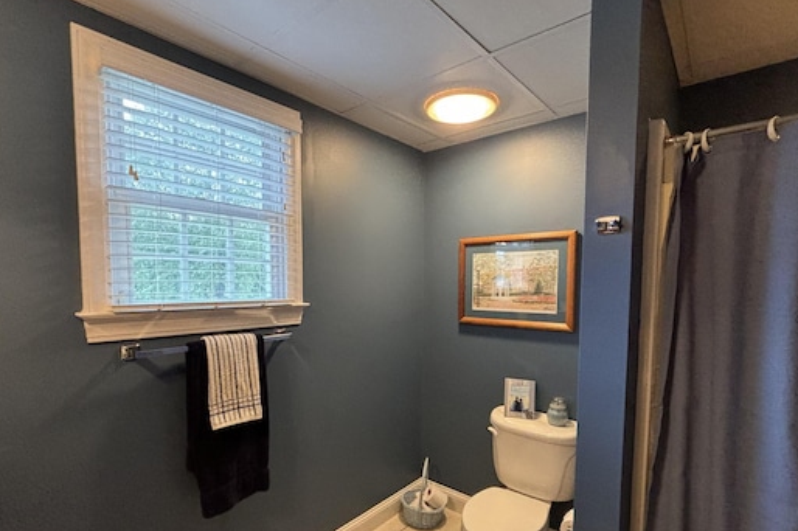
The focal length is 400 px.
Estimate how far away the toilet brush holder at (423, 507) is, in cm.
237.7
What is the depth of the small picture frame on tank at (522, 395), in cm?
212.5
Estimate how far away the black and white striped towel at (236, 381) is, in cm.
154.8
